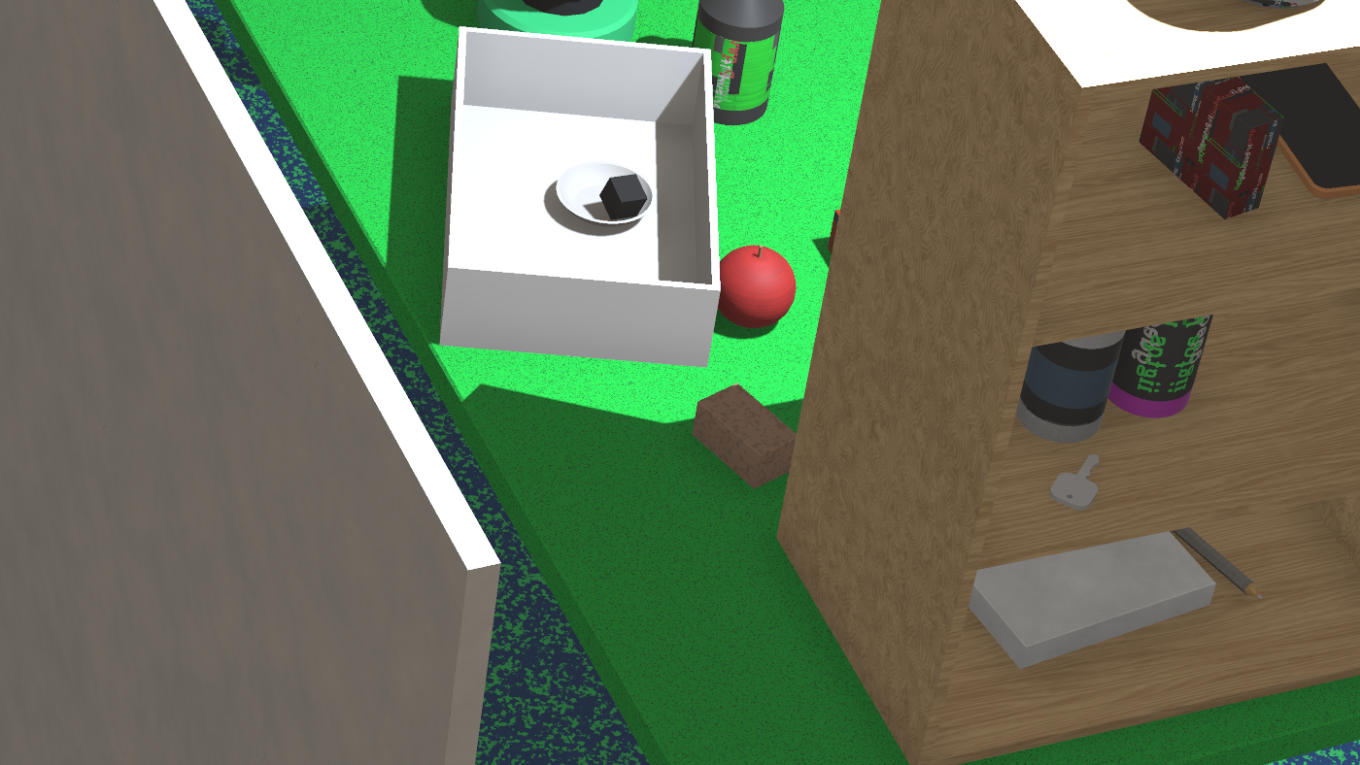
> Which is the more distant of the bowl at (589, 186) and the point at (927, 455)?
The bowl at (589, 186).
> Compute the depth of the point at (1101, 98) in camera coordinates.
2.5 meters.
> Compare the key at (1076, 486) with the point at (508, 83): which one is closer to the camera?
The key at (1076, 486).
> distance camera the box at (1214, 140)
2.4 meters.
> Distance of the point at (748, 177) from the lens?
3.0 meters.
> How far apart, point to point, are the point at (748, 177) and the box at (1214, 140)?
0.7 meters.
